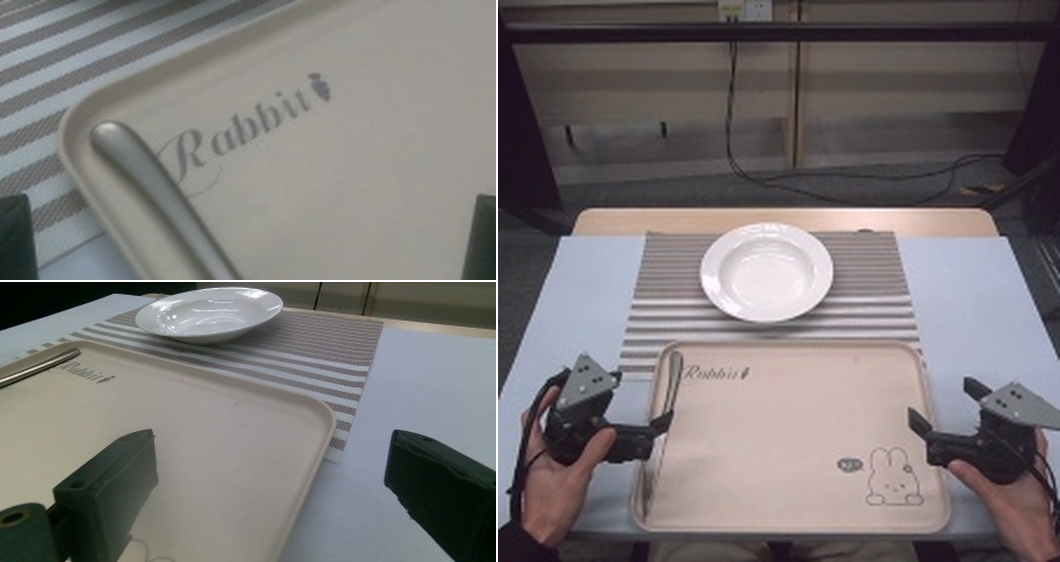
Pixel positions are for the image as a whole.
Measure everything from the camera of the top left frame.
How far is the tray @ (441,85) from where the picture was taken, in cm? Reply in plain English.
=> Along the camera's viewing axis, the tray @ (441,85) is 25.3 cm out.
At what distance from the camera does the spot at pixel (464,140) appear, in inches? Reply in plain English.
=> Along the camera's viewing axis, the spot at pixel (464,140) is 9.0 in out.
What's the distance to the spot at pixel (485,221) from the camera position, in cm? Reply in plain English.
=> In this image, the depth of the spot at pixel (485,221) is roughly 8.9 cm.
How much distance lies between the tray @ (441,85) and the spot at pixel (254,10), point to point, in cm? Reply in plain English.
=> The estimated distance from the spot at pixel (254,10) to the tray @ (441,85) is 10.9 cm.
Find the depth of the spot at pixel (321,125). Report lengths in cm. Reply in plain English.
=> From the viewpoint of this photo, the spot at pixel (321,125) is 22.7 cm away.
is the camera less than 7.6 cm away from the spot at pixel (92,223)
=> No.
